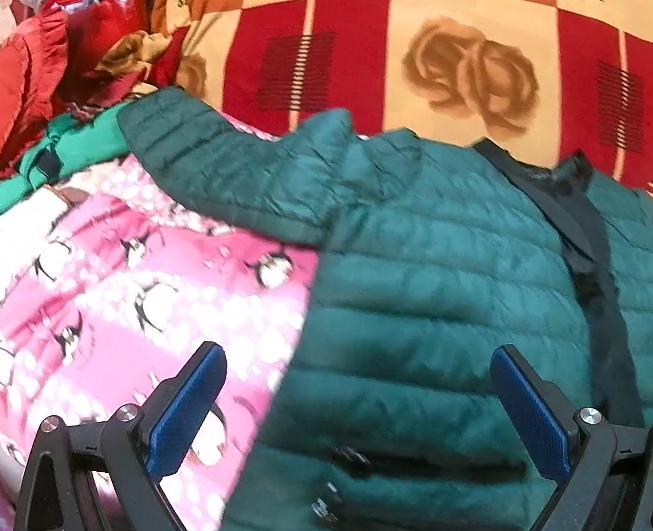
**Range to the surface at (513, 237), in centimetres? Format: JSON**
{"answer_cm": 24.5}

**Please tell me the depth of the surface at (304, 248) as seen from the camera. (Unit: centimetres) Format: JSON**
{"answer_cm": 27.9}

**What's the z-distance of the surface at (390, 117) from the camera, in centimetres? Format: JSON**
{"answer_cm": 41.1}

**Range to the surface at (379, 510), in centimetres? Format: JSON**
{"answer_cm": 12.8}

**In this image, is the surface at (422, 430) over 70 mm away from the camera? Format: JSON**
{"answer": true}

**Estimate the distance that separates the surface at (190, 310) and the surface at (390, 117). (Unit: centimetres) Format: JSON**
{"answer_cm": 35.6}

